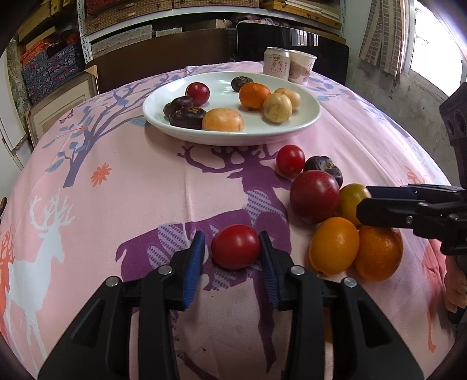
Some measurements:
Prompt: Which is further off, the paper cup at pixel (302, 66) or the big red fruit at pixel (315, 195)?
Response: paper cup

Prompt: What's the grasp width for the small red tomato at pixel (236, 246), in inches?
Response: 1.2

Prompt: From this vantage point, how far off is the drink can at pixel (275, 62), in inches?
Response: 12.7

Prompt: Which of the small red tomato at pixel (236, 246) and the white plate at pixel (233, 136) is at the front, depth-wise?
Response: small red tomato

